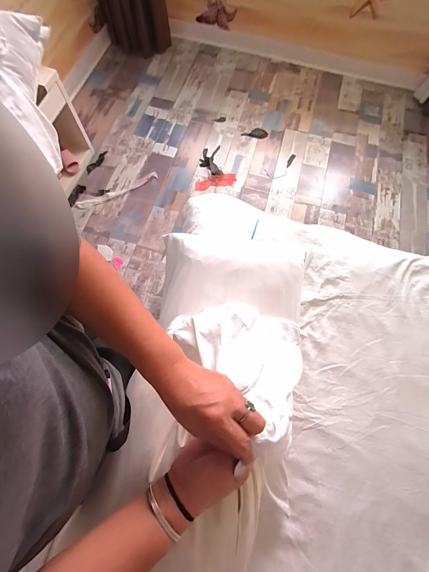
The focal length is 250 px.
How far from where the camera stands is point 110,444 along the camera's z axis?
35.6 centimetres

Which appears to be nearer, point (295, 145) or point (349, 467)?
point (349, 467)

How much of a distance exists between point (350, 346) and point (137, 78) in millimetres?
2525

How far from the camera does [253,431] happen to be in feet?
0.906

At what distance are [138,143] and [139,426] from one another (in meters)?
1.856

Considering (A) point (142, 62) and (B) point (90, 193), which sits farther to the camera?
(A) point (142, 62)

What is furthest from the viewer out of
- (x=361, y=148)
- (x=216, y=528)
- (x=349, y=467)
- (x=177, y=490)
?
(x=361, y=148)

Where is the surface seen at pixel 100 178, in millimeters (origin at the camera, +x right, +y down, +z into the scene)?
(-729, -691, 1576)

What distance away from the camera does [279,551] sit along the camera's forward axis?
2.015 feet

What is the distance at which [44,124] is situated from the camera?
995 millimetres

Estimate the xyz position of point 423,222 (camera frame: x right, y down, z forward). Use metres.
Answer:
(1.265, -0.386, 1.484)

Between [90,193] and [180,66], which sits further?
[180,66]

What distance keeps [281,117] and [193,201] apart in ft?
4.310

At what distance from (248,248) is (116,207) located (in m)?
1.107

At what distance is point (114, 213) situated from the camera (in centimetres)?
149.4

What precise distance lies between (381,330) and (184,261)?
662mm

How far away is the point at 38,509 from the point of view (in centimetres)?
22.7

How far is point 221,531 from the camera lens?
0.325 meters

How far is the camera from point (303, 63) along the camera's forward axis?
6.467 feet

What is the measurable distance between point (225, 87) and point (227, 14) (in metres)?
0.558

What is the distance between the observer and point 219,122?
70.49 inches

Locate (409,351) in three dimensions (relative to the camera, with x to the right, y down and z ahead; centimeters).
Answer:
(61.2, 20.7, 77.2)

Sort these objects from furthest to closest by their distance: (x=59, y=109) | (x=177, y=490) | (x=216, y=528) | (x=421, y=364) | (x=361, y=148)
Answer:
(x=361, y=148), (x=59, y=109), (x=421, y=364), (x=216, y=528), (x=177, y=490)
